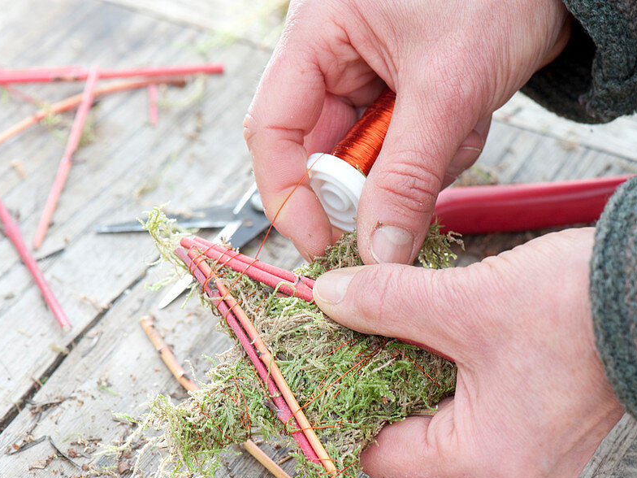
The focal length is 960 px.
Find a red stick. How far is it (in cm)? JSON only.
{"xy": [258, 369], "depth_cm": 33.2}
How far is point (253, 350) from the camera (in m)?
0.34
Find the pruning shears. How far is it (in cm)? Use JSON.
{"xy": [449, 210], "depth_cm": 40.8}
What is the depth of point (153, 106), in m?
0.48
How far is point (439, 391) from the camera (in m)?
0.34
